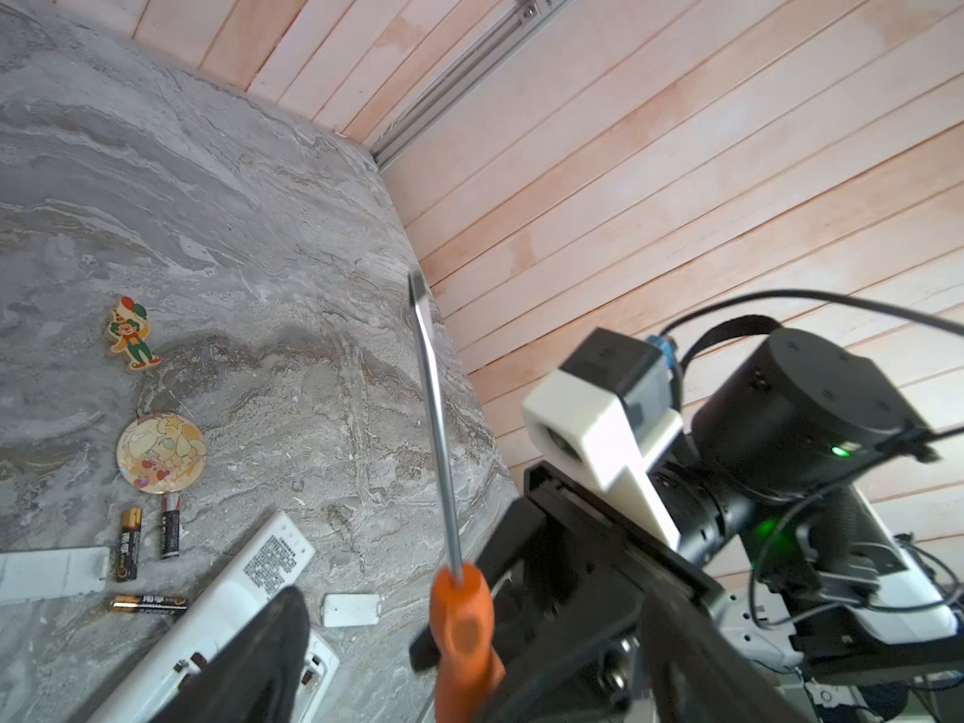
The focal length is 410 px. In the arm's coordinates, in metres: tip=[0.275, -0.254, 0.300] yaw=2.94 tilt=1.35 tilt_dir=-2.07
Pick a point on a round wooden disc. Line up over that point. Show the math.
Round wooden disc: at (161, 450)
Spot straight below the gripper: (57, 706)
Error right in the image ≈ -0.016 m, ignoring height (the point only appears right of the landing spot because of the viewpoint)
Error up in the image ≈ 0.141 m
Image right, in the arm's axes = (cos(yaw), sin(yaw)) = (cos(2.94), sin(2.94)) = (-0.980, 0.200)
Image up, in the arm's axes = (-sin(yaw), cos(yaw)) = (-0.200, -0.980)
Move = error right × image right + error up × image up = -0.016 × (-0.980, 0.200) + 0.141 × (-0.200, -0.980) = (-0.013, -0.141) m
Goal = tip + move = (0.275, -0.254) + (-0.013, -0.141) = (0.262, -0.395) m
Length of the move = √((-0.013)² + (-0.141)²) = 0.142 m
Lined up to begin with (within 0.02 m)? 0.142 ≥ 0.02, so no
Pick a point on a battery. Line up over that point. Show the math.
Battery: at (132, 518)
Spot straight below the gripper: (57, 706)
Error right in the image ≈ -0.012 m, ignoring height (the point only appears right of the landing spot because of the viewpoint)
Error up in the image ≈ 0.093 m
Image right, in the arm's axes = (cos(yaw), sin(yaw)) = (cos(2.94), sin(2.94)) = (-0.980, 0.200)
Image up, in the arm's axes = (-sin(yaw), cos(yaw)) = (-0.200, -0.980)
Move = error right × image right + error up × image up = -0.012 × (-0.980, 0.200) + 0.093 × (-0.200, -0.980) = (-0.007, -0.094) m
Goal = tip + move = (0.275, -0.254) + (-0.007, -0.094) = (0.268, -0.348) m
Length of the move = √((-0.007)² + (-0.094)²) = 0.094 m
Lined up to begin with (within 0.02 m)? 0.094 ≥ 0.02, so no
